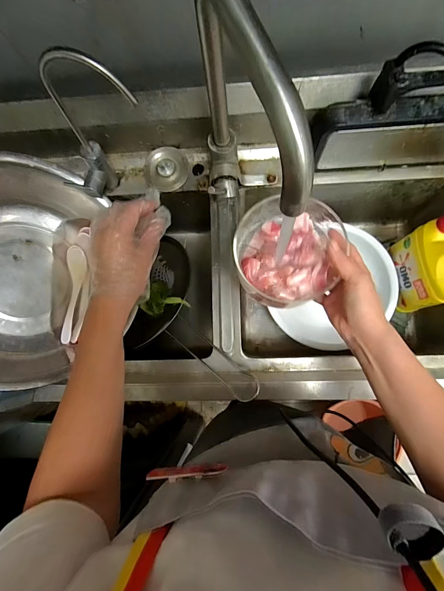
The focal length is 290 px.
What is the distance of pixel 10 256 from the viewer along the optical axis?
55.8cm

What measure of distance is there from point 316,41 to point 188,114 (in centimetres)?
26.2

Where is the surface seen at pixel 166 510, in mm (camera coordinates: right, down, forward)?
(-44, 171, 232)

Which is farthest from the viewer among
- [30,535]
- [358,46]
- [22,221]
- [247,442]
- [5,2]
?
[22,221]

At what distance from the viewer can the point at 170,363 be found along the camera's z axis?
520 mm

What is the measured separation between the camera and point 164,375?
51.6 cm

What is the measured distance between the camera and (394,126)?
1.394 feet

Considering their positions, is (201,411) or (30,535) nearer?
(30,535)

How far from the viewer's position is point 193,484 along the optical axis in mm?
253

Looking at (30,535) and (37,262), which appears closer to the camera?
(30,535)

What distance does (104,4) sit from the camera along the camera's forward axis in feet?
1.426

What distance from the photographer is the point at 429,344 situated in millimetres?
629

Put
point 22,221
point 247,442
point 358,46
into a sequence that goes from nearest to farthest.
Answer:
point 247,442 → point 358,46 → point 22,221

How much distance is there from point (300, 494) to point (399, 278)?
1.711ft

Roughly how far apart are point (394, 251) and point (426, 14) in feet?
1.276

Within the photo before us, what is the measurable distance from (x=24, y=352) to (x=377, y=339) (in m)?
0.585

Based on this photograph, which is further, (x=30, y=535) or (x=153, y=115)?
(x=153, y=115)

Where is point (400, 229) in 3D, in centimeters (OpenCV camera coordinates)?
(43.6, -16.1, 71.0)

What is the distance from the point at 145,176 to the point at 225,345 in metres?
0.349

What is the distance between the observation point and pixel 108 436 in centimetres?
30.1

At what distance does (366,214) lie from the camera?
0.680m

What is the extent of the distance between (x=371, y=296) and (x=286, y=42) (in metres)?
0.466

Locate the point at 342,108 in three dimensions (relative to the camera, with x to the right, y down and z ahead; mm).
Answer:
(174, -270, 420)
